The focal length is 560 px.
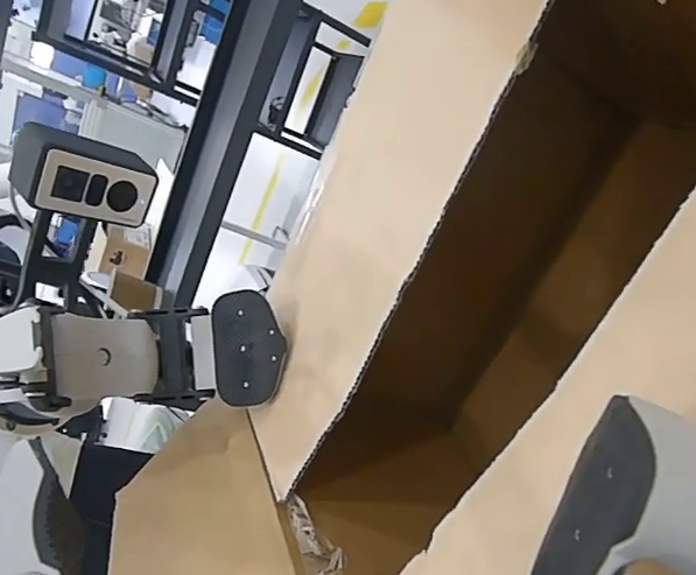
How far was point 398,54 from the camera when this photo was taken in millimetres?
253

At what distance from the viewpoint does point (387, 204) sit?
22.8cm

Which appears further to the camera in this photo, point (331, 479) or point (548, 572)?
point (331, 479)

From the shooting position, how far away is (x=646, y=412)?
0.297ft

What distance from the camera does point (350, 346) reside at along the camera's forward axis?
0.228 metres

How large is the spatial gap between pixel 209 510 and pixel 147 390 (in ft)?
0.236

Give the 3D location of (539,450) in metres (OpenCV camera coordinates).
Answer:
(0.049, 0.044, 0.144)

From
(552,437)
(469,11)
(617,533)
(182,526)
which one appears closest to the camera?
(617,533)

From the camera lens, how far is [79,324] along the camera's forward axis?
0.268 meters

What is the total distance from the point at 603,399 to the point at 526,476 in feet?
0.097

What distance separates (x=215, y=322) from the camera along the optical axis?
293mm

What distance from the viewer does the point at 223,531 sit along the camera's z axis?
0.248m

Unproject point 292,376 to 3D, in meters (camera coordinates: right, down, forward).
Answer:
(-0.029, 0.045, 0.267)

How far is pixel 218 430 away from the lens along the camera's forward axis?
0.306 metres

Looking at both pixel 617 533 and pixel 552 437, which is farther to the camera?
pixel 552 437

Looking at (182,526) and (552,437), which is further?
(182,526)

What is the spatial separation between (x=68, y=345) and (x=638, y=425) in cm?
25.2

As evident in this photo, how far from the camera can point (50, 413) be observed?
0.268 m

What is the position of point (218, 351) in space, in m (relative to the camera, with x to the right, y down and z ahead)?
(-0.069, 0.036, 0.289)

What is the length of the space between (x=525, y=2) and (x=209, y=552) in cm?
24.8

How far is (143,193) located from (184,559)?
19.9 cm

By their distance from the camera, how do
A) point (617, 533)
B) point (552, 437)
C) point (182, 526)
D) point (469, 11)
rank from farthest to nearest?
point (182, 526) → point (469, 11) → point (552, 437) → point (617, 533)

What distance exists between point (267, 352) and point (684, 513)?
22.1 cm
